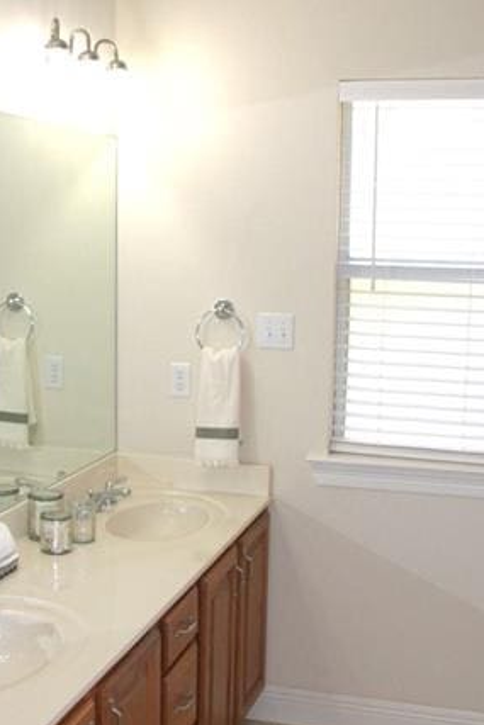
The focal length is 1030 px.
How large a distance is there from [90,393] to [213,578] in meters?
0.83

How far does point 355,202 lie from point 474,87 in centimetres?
48

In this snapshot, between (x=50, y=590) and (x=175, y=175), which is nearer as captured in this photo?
(x=50, y=590)

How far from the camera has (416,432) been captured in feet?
10.8

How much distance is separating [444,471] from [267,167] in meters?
1.09

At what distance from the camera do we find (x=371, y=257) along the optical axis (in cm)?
326

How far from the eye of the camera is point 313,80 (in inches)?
126

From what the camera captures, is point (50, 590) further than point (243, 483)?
No

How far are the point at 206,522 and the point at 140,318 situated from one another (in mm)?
732

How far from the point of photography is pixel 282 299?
3.30 metres

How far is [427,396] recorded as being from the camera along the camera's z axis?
328 centimetres

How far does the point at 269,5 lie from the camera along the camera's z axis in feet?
10.5

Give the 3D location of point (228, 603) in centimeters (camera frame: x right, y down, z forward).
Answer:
(-4, 68, 292)

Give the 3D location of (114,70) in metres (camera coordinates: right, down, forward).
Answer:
(-0.40, -0.91, 3.20)

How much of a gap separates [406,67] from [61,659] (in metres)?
2.03

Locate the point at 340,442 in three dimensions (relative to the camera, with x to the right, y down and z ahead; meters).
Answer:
(0.32, 0.26, 3.37)

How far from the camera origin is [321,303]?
3.28 metres

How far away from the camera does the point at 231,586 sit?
294cm

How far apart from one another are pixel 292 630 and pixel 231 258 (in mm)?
1246

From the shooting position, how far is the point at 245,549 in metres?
3.08
